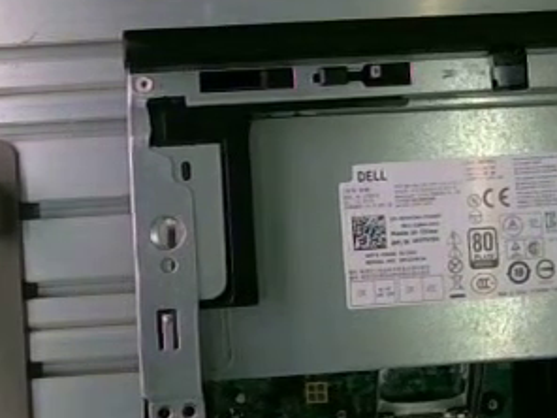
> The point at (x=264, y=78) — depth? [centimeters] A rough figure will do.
21 cm.
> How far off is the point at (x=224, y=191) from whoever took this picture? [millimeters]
Around 209 mm.
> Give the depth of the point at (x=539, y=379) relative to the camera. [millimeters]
Maybe 389 mm.
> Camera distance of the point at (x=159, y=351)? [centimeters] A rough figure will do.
21 cm.
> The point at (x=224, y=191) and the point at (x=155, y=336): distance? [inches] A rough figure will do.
It's about 2 in.
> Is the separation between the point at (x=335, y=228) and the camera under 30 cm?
yes
